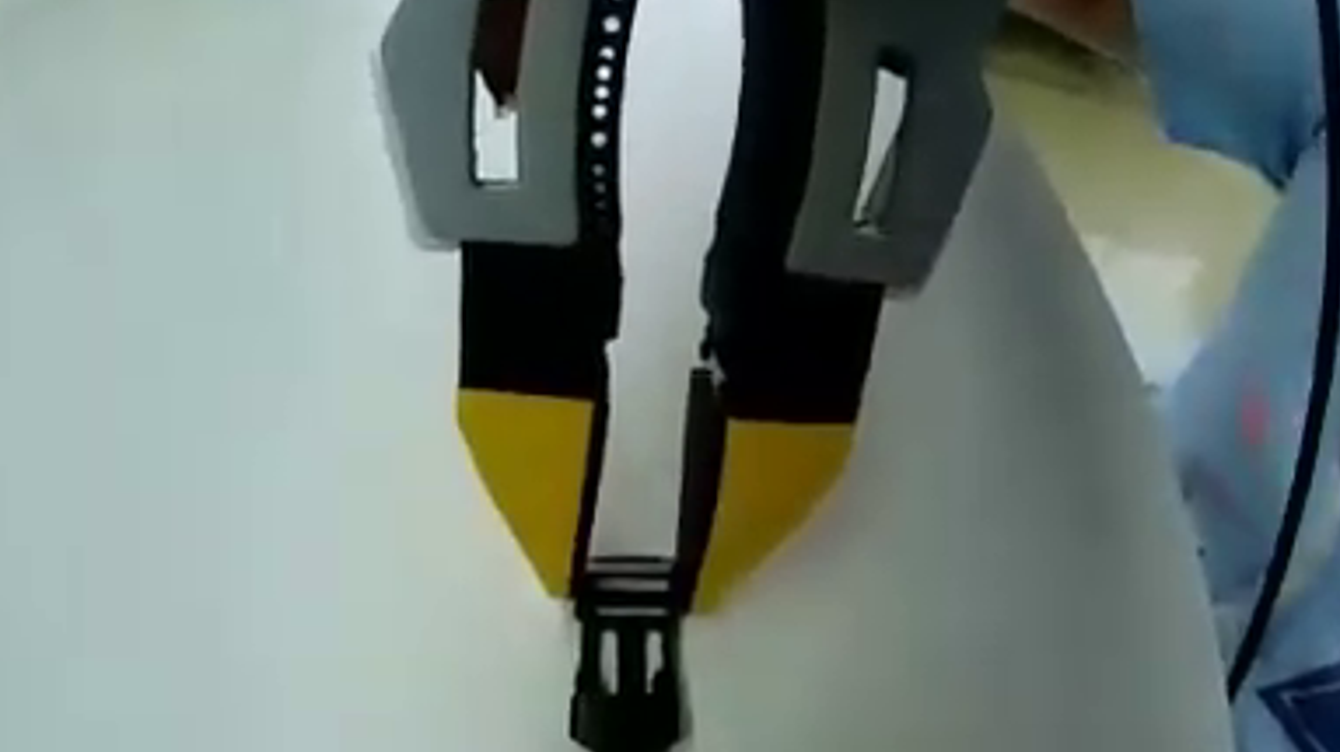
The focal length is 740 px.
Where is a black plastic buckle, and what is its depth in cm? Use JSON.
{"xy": [628, 708], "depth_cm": 13.4}
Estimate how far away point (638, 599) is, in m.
0.143
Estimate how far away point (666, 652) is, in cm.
14.1
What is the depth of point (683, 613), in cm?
14.3
